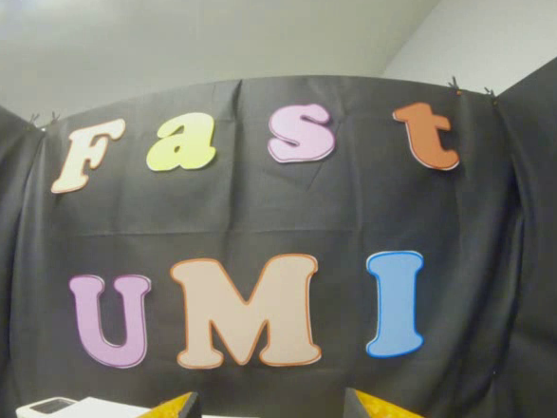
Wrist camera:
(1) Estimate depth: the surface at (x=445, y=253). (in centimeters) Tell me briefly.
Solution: It's roughly 73.8 cm from the lens.
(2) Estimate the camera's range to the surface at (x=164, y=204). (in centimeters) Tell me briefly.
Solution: The surface at (x=164, y=204) sits about 80.4 cm away.
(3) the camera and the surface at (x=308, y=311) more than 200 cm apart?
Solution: Nope
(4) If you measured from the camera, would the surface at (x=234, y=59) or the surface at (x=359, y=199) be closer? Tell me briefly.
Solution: That's the surface at (x=359, y=199).
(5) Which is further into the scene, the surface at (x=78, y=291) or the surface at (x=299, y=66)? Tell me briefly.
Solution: The surface at (x=299, y=66), it's more distant.
